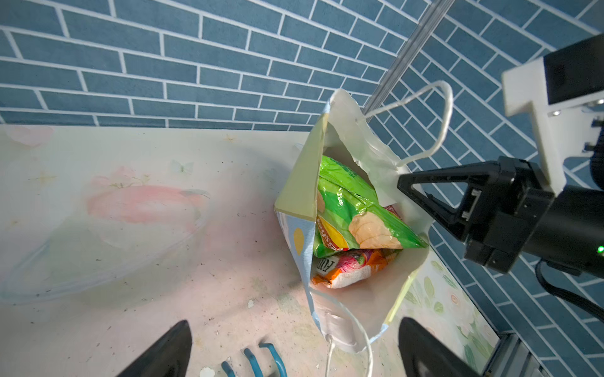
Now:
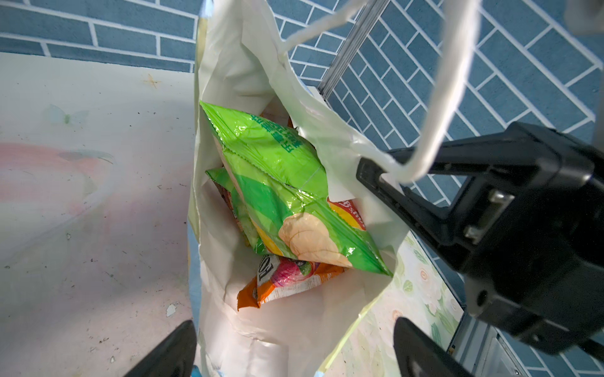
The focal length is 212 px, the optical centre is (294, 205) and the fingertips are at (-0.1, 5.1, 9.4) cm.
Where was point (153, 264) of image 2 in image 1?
[238, 269]
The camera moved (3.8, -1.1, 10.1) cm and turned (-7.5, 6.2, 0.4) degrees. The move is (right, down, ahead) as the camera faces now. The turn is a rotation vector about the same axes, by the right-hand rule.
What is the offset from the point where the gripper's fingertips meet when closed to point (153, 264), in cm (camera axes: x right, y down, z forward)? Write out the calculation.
Same point in image 1: (238, 269)
Lens distortion: small
Without the rotation = (238, 269) rotated by (7.5, -6.2, -0.4) degrees = (215, 242)
Shift in x = 215 - 153 = 62 px
Pixels from centre = 215 - 294 = -79 px
Depth = (focal length * move right - pixels from centre * move ahead) / shift = (212 * 3.8 - (-79) * 10.1) / 62 = (805.6 - (-797.9)) / 62 = 1603.5 / 62 = 25.9 cm
Right of the camera ≈ -17.1 cm
Down from the camera ≈ 6.6 cm
Offset = (right, down, depth) - fingertips = (-17.1, 6.6, 25.9) - (-0.1, 5.1, 9.4) = (-17.0, 1.5, 16.5) cm
Would the fingertips close on that exact spot? no
